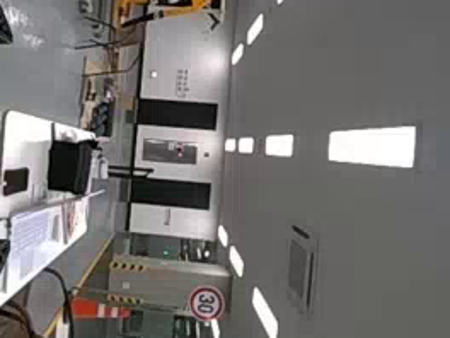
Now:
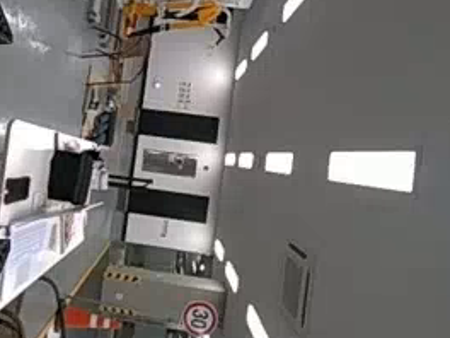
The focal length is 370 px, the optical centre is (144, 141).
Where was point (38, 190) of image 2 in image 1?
[37, 181]
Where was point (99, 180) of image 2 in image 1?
[99, 168]
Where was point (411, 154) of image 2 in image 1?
[411, 129]
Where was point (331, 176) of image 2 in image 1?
[332, 156]
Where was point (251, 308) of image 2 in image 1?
[257, 291]
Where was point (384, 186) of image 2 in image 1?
[385, 164]
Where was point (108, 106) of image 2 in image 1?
[105, 97]
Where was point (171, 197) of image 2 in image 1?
[172, 185]
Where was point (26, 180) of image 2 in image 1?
[24, 171]
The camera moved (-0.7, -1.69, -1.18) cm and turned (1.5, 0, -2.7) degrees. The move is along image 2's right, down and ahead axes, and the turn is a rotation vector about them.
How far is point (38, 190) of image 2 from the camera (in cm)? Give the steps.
Match in image 1: (37, 181)
Lens distortion: small
Without the rotation = (37, 181) rotated by (-1.5, 0, 2.7) degrees = (35, 186)
Disparity in y = 186 - 190 = -4 px, too small to triangulate
Depth by eye ≈ 136.2 cm
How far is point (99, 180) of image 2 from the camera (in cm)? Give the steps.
Match in image 1: (99, 168)
Lens distortion: small
Without the rotation = (99, 168) rotated by (-1.5, 0, 2.7) degrees = (97, 176)
Disparity in y = 176 - 180 = -4 px, too small to triangulate
Depth by eye ≈ 169.3 cm
